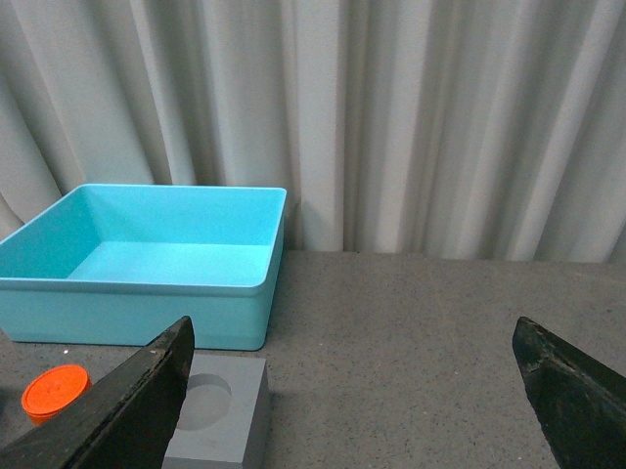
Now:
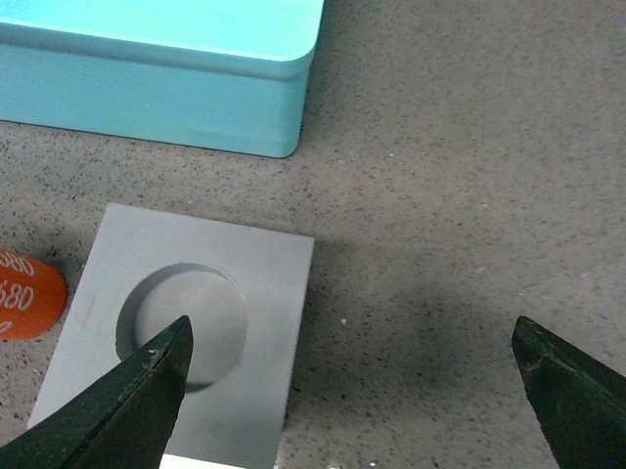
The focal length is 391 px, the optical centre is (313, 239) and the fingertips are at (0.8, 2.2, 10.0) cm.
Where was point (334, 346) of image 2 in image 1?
[288, 455]
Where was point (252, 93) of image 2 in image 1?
[237, 306]
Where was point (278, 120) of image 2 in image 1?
[250, 322]
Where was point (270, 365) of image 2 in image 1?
[242, 413]
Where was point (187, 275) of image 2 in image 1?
[200, 386]
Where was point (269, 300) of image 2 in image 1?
[243, 386]
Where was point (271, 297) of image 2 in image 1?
[244, 384]
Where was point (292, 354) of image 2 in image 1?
[254, 408]
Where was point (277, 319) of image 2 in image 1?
[246, 393]
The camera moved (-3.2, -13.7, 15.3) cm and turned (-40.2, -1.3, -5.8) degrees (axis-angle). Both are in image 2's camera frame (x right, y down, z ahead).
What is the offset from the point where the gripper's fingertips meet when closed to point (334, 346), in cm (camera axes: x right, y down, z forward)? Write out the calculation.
In image 1: (288, 455)
Lens distortion: small
Corrected for the turn = (288, 455) rotated by (40.2, 1.3, 5.8) degrees = (293, 159)
Parallax in y = 159 - 346 = -187 px
Pixels from centre = 159 - 239 = -80 px
Depth = (focal length × move down - pixels from centre × move ahead) / parallax = (391 × (-13.7) - (-80) × 15.3) / (-187) = (-5356.7 - (-1224)) / (-187) = -4132.7 / (-187) = 22.1 cm
Right of the camera = (x - centre x) × depth / focal length = (334 - 313) × 22.1 / 391 = 1.2 cm
Down from the camera = (y - centre y) × depth / focal length = (346 - 239) × 22.1 / 391 = 6.0 cm
From the fingertips = (right, down, depth) - fingertips = (1.2, 6.0, 22.1) - (0.8, 2.2, 10.0) = (0.4, 3.8, 12.1) cm
Between the fingers? no
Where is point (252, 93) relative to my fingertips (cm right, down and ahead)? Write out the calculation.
In image 1: (237, 306)
Lens distortion: small
Corrected for the turn = (237, 306) rotated by (40.2, 1.3, 5.8) degrees = (244, 0)
Parallax in y = 0 - 93 = -93 px
Pixels from centre = 0 - 239 = -239 px
Depth = (focal length × move down - pixels from centre × move ahead) / parallax = (391 × (-13.7) - (-239) × 15.3) / (-93) = (-5356.7 - (-3656.7)) / (-93) = -1700 / (-93) = 18.3 cm
Right of the camera = (x - centre x) × depth / focal length = (252 - 313) × 18.3 / 391 = -2.9 cm
Down from the camera = (y - centre y) × depth / focal length = (93 - 239) × 18.3 / 391 = -6.8 cm
From the fingertips = (right, down, depth) - fingertips = (-2.9, -6.8, 18.3) - (0.8, 2.2, 10.0) = (-3.7, -9.0, 8.3) cm
Between the fingers? no
